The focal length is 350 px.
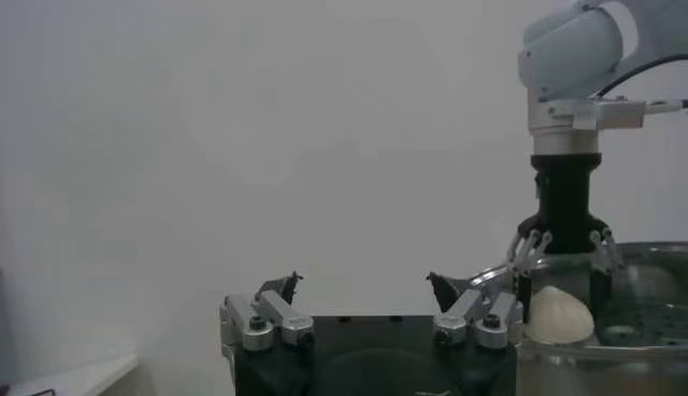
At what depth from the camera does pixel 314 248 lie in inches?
26.12

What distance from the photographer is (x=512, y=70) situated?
64.2 centimetres

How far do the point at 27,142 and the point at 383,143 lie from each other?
0.653 meters

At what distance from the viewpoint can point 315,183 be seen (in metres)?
0.657

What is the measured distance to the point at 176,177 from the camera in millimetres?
654

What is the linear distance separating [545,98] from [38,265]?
866mm

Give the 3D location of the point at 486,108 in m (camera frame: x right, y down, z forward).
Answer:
(0.258, -0.167, 0.646)

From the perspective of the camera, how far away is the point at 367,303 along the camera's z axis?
0.670 metres

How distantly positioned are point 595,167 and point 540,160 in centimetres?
5.2

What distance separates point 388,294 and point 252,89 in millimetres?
455

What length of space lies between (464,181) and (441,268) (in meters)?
0.168

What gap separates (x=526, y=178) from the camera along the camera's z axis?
0.649 meters

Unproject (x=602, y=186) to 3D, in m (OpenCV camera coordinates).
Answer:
(0.474, -0.024, 0.647)

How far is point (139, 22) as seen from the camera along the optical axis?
0.633 m

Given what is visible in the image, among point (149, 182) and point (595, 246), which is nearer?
point (595, 246)

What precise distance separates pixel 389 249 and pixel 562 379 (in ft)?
1.418

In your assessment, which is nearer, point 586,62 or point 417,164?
point 586,62

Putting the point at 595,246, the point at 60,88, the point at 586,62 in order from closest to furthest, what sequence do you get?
the point at 586,62
the point at 595,246
the point at 60,88

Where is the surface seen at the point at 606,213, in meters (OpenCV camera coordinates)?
(0.483, 0.026, 0.648)

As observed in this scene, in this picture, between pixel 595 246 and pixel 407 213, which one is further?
pixel 407 213

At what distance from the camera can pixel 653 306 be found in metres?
0.416

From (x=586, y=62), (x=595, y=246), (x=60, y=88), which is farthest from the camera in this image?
(x=60, y=88)

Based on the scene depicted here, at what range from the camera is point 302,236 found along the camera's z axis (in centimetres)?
66.2
